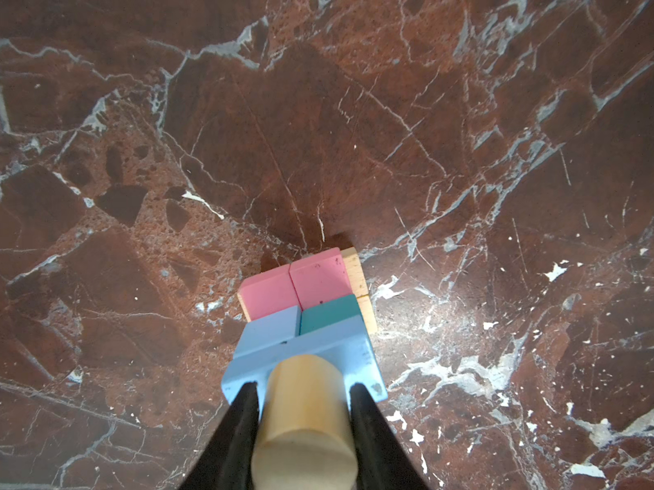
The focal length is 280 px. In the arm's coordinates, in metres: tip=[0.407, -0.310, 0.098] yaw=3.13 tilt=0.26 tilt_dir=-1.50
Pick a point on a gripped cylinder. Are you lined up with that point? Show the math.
Gripped cylinder: pixel (303, 420)
Where the gripper would land: (305, 403)
Error right in the image ≈ 0.000 m
Error up in the image ≈ 0.009 m (measured in the arm's xy plane; from this camera angle, the point appears below the landing spot)
Image right, in the arm's axes = (cos(yaw), sin(yaw)) = (cos(3.13), sin(3.13)) = (-1.000, 0.012)
Image up, in the arm's axes = (-sin(yaw), cos(yaw)) = (-0.012, -1.000)
Move = error right · image right + error up · image up = 0.000 · (-1.000, 0.012) + 0.009 · (-0.012, -1.000) = (0.000, -0.009) m
Target = tip + move = (0.407, -0.310) + (0.000, -0.009) = (0.407, -0.319) m
Distance to move = √(0.000² + (-0.009)²) = 0.009 m
Lined up (within 0.02 m)? 0.009 < 0.02, so yes
